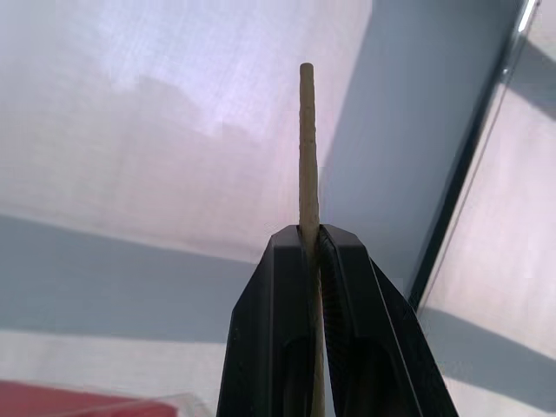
| measured depth of point <369, 276> (m) | 0.070 |
| depth to point <353, 376> (m) | 0.062 |
| Euclidean point <274, 246>–point <308, 255> (m) | 0.015 |
| point <295, 277> vs point <308, 255> farther | point <308, 255> |
| lens-to-point <301, 131> distance (m) | 0.103 |
